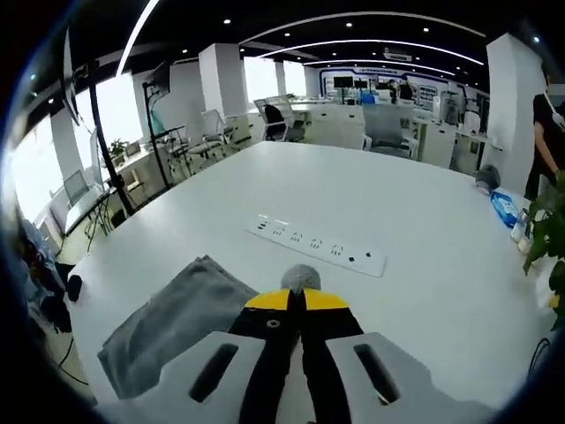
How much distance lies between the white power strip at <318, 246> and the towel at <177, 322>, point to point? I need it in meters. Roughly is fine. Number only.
0.29
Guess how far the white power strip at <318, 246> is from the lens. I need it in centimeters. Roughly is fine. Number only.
34
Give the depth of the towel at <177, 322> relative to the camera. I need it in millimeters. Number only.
211
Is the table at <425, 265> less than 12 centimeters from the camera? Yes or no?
No
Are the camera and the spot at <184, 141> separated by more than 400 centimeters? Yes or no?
No
